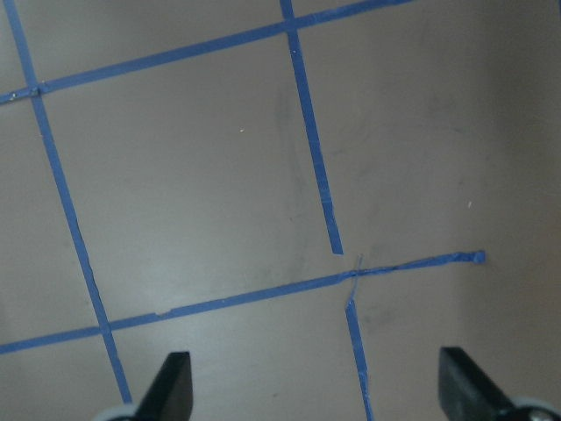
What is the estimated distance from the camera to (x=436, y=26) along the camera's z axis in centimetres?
35.8

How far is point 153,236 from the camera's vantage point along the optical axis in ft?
1.295

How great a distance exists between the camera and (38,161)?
38.4cm

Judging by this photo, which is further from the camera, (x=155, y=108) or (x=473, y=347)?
(x=473, y=347)

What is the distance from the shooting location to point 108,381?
42.2 centimetres

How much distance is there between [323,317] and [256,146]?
7.15 inches

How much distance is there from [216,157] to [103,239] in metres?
0.139

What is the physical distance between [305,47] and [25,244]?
32.9cm

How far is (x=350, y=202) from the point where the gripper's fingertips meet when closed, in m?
0.240

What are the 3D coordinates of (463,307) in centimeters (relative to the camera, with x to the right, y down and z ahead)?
(17.5, 9.8, 39.9)

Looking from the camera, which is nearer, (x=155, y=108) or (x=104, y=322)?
(x=155, y=108)

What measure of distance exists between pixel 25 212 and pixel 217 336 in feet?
0.732

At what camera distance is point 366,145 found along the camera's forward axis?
37.6 cm

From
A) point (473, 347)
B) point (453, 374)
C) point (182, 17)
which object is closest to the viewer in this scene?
point (453, 374)

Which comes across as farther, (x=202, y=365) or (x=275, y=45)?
(x=202, y=365)

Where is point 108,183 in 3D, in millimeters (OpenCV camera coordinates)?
(-170, -23, 388)

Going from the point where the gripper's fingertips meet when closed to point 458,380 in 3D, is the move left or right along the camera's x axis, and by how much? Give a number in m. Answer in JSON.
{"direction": "right", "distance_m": 0.044}

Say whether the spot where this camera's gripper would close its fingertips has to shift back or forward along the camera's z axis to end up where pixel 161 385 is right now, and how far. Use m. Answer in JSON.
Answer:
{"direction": "back", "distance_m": 0.040}

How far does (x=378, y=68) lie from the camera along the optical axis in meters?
0.365

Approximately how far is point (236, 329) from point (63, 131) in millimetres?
253

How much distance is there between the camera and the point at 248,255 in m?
0.396

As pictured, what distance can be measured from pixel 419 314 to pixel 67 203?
36.0 centimetres

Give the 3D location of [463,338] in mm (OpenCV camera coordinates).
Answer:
(177, 130, 404)

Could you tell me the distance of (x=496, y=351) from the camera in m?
0.405

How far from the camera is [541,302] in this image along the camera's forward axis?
1.298 feet

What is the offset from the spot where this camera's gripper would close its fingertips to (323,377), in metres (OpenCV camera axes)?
(0.028, 0.114, 0.256)

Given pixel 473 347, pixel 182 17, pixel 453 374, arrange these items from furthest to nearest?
pixel 473 347, pixel 182 17, pixel 453 374
